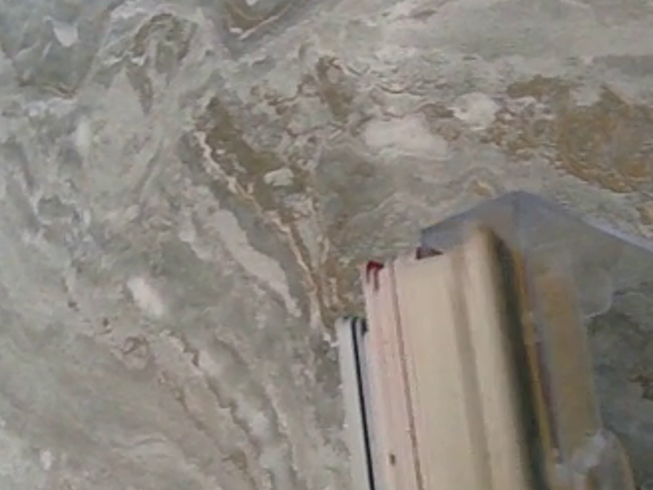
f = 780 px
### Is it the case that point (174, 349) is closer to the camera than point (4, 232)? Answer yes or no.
Yes

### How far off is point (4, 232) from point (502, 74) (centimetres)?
33.7 centimeters

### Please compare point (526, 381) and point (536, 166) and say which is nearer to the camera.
Point (526, 381)

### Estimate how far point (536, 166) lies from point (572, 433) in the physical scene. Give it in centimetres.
12.8 centimeters

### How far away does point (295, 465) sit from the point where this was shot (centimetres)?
29.1 centimeters

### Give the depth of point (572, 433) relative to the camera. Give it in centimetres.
12.8 centimeters

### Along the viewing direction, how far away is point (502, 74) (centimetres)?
25.4 centimeters

